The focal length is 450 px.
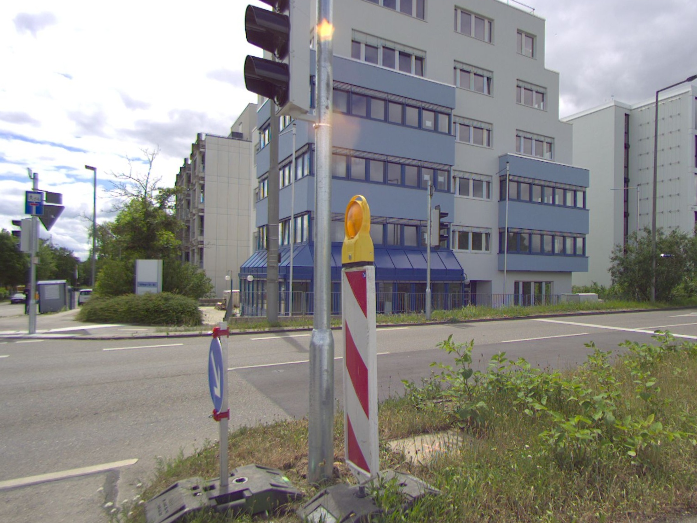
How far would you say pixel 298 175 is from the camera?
26.3 m

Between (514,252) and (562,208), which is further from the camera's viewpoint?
(562,208)

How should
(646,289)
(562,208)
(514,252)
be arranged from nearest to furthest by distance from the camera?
(646,289) < (514,252) < (562,208)

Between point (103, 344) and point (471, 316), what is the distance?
398 inches

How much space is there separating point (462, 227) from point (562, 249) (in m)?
9.49

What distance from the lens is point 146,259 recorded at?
17.5 meters

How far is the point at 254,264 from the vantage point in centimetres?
3045

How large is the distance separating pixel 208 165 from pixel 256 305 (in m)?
28.3

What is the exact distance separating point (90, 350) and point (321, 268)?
768cm

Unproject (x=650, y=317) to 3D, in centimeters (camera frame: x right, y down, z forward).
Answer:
(985, 176, 1420)

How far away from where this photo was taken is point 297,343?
9.44 m

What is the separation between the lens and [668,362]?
5.40 m

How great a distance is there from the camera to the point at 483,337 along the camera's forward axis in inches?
393

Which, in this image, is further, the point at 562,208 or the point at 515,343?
the point at 562,208

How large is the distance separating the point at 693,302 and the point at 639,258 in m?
3.35

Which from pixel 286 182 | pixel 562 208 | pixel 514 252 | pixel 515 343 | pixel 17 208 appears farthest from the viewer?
pixel 562 208

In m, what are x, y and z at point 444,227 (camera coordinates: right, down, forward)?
(6.39, -2.19, 29.60)

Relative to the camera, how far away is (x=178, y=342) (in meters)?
9.63

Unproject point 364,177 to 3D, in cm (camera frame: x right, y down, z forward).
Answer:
(98, -480, 2708)

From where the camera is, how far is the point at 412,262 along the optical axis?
1072 inches

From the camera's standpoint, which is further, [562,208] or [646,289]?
[562,208]

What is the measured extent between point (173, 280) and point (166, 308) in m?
2.59

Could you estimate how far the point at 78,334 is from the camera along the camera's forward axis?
457 inches
